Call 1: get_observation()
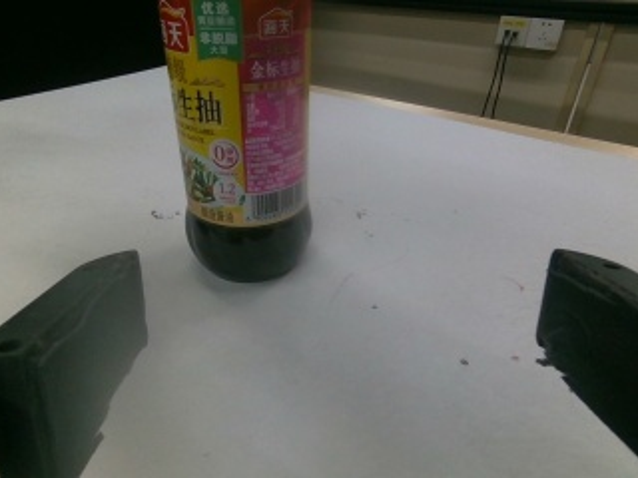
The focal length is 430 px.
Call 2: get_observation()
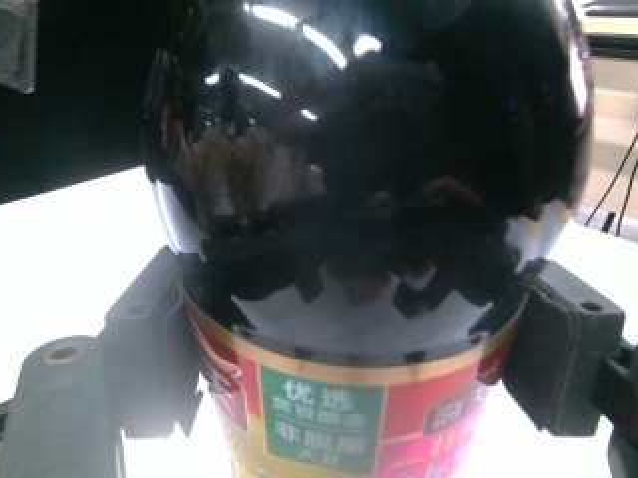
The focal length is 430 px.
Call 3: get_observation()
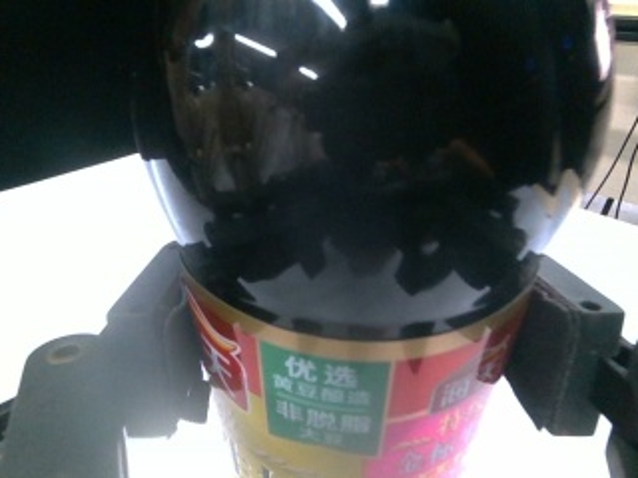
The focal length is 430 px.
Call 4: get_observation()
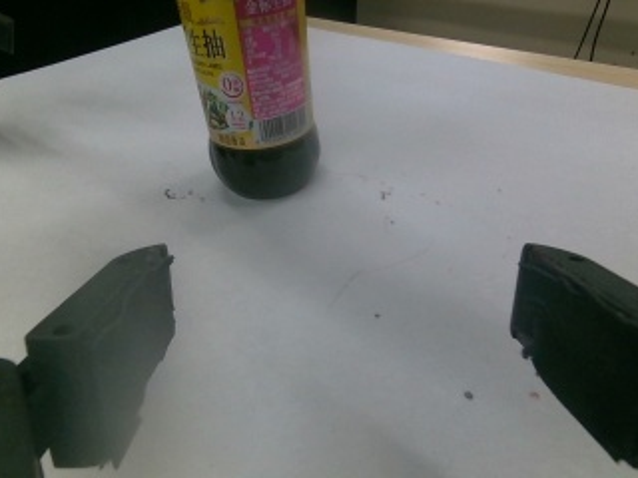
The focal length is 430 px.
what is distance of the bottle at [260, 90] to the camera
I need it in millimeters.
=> 208
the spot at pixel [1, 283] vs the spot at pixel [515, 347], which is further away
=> spot at pixel [1, 283]
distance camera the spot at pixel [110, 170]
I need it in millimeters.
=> 294
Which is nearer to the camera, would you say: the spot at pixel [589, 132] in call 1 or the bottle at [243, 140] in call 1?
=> bottle at [243, 140] in call 1
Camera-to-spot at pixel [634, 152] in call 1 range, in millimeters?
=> 438
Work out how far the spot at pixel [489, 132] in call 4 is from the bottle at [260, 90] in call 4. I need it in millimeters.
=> 164
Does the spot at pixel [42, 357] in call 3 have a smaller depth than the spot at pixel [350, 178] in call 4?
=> Yes
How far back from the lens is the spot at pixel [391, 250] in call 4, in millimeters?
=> 211
